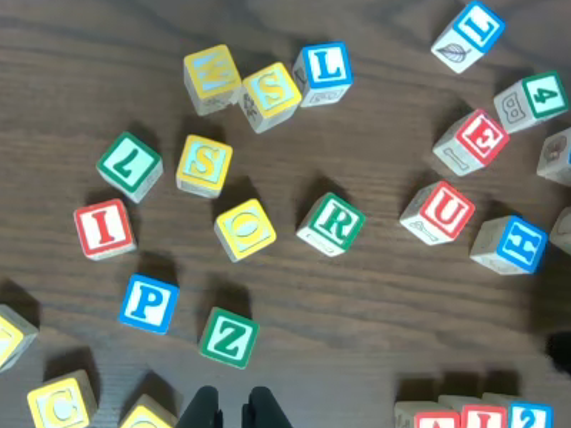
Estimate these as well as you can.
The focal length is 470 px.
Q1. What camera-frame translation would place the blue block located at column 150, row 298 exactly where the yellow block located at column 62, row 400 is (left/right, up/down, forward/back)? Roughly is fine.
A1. 5 cm left / 6 cm down / 1 cm back.

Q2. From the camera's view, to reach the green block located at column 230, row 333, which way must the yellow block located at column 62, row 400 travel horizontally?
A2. Right.

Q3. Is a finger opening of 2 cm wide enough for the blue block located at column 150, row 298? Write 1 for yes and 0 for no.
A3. 0

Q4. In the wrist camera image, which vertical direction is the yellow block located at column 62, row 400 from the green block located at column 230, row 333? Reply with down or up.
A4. Down.

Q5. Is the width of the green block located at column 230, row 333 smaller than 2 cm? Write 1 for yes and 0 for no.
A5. 0

